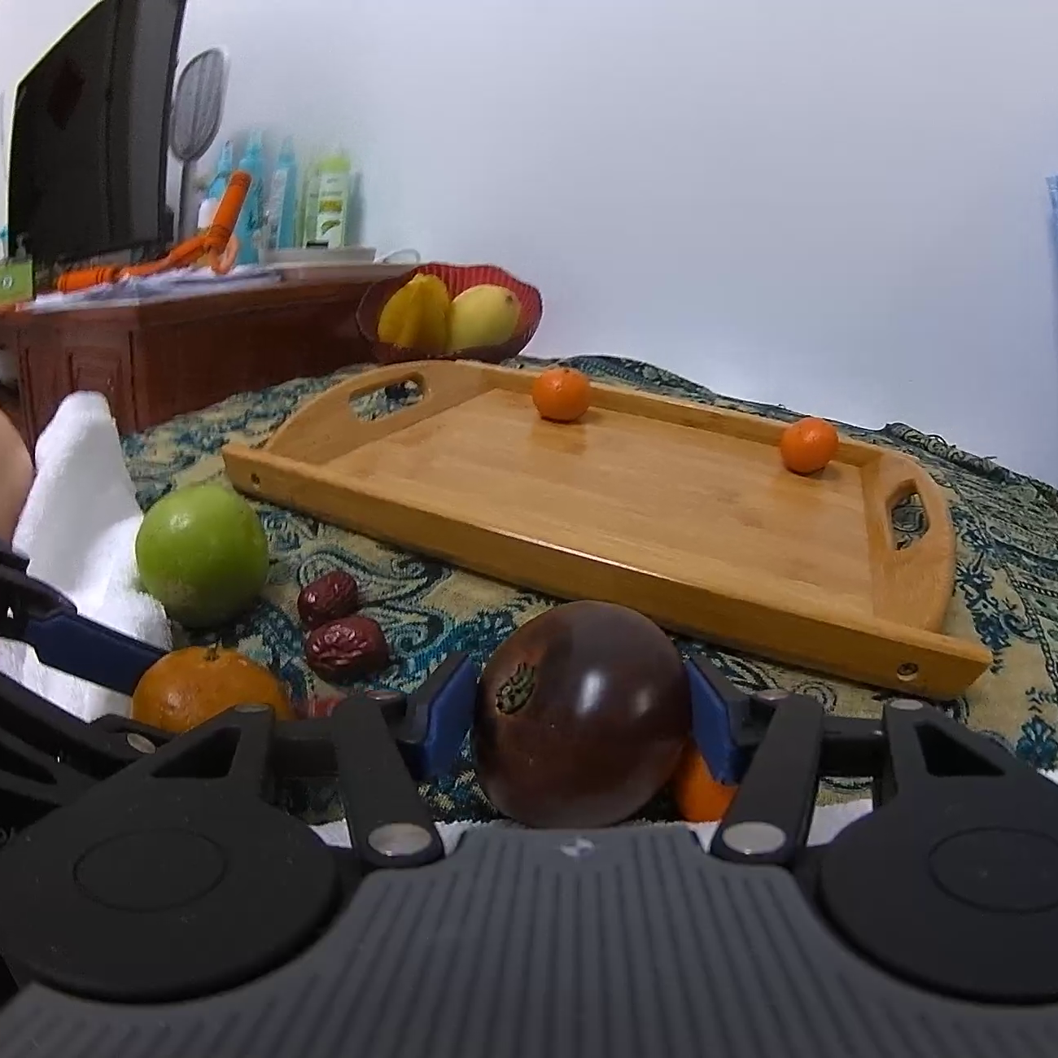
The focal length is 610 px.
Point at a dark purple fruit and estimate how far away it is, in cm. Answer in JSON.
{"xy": [584, 699], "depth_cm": 11.6}
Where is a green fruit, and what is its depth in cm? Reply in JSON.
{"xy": [200, 545], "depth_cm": 19.5}
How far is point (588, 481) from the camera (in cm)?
33.4
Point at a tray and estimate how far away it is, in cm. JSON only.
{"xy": [666, 509], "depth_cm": 31.0}
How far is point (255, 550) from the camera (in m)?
0.215
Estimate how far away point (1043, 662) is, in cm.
21.8
